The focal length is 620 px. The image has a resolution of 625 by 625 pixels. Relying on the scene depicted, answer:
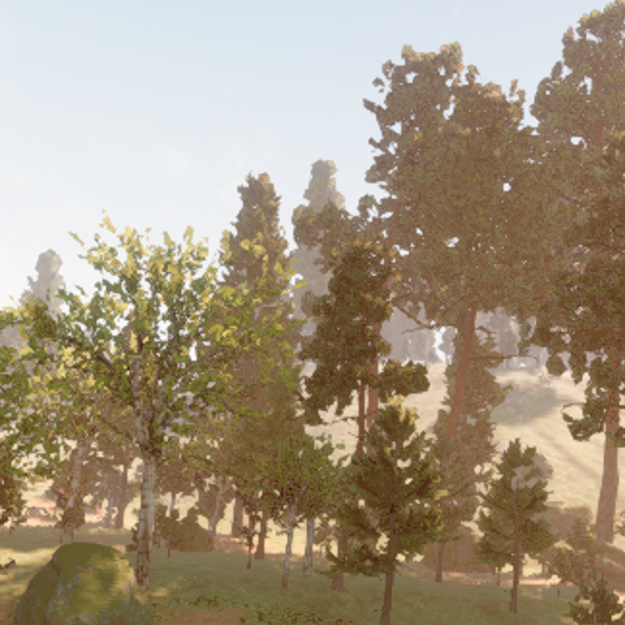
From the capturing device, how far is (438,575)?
46.0m

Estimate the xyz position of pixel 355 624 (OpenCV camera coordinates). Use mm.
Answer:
(2693, 18886, 35181)

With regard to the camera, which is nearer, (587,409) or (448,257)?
(587,409)

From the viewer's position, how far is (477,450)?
198 ft

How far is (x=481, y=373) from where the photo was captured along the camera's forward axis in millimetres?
62732

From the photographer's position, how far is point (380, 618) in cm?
3409

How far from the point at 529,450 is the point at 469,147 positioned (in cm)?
3436

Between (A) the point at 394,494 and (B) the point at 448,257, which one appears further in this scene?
(B) the point at 448,257

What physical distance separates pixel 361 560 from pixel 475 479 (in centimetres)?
2960

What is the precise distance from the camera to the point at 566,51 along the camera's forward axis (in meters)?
70.9

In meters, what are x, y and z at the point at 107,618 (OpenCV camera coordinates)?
(-10.15, 15.31, 29.85)

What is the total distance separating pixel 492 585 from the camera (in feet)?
150

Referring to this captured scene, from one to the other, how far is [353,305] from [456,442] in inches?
1037

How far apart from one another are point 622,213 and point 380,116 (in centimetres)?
2960

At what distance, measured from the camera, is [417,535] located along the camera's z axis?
1282 inches

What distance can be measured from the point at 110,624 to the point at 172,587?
7271 mm

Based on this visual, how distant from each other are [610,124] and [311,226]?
32.3 m

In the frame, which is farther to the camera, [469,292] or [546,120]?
[546,120]

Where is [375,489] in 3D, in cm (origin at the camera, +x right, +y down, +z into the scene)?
(388, 1073, 3601)

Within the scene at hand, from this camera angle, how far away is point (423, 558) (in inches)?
2291

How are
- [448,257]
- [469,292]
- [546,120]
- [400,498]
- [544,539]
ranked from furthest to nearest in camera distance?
[546,120], [469,292], [448,257], [544,539], [400,498]

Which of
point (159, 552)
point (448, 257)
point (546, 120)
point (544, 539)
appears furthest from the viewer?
point (546, 120)

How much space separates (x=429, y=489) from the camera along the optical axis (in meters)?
34.0
